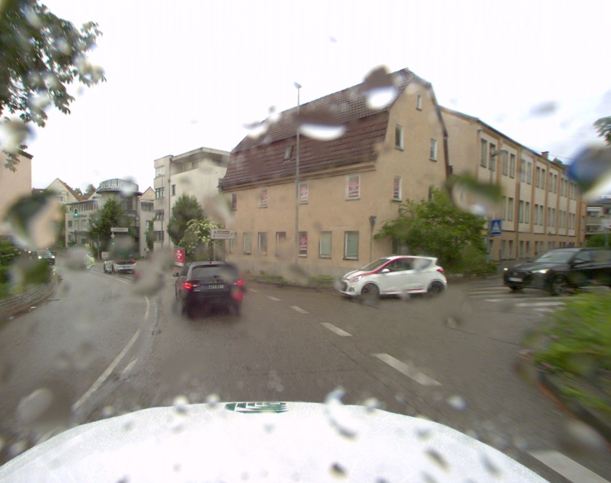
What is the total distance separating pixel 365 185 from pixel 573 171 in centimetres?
4244

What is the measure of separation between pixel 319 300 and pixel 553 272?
8323mm

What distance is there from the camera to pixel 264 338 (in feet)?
23.8

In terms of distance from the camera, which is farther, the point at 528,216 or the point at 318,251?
the point at 528,216

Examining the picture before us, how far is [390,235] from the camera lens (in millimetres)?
20980

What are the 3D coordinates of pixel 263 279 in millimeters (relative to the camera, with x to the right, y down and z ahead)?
(-2390, 2023, 20376)

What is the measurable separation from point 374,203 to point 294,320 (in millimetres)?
12007

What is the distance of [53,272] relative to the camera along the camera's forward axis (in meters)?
18.6

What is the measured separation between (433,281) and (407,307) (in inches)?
116

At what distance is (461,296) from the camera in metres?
14.2

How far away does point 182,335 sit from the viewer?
7422mm

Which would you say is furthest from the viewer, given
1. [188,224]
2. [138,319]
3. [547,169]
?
[547,169]

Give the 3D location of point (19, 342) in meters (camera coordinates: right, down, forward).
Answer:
(-5.74, 1.99, 6.74)

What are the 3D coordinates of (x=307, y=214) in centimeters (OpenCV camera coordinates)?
(-3, -157, 2301)

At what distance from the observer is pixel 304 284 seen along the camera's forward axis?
58.8 ft

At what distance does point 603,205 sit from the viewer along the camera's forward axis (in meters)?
78.1

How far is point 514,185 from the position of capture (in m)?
36.0

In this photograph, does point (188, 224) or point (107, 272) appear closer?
point (107, 272)

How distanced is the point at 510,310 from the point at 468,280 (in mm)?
8932

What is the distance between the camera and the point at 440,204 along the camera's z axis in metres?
21.1

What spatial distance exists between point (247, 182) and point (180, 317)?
1779cm

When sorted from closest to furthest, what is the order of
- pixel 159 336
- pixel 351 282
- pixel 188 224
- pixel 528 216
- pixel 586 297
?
1. pixel 586 297
2. pixel 159 336
3. pixel 351 282
4. pixel 188 224
5. pixel 528 216
